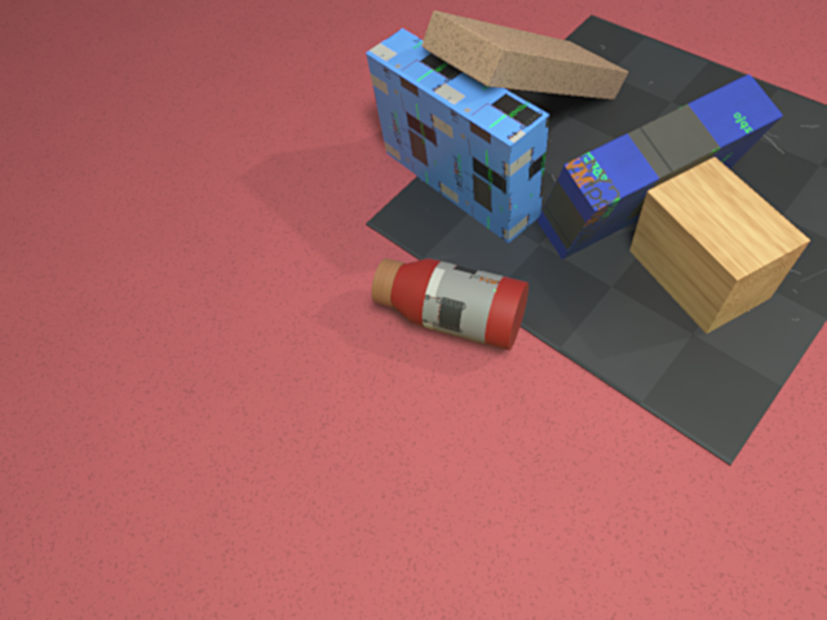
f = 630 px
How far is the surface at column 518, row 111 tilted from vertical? around 90 deg
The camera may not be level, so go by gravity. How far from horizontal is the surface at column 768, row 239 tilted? around 0 deg
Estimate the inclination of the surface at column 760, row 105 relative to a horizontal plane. around 16 deg
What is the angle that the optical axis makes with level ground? around 58 deg
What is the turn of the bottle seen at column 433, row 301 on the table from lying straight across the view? around 21 deg
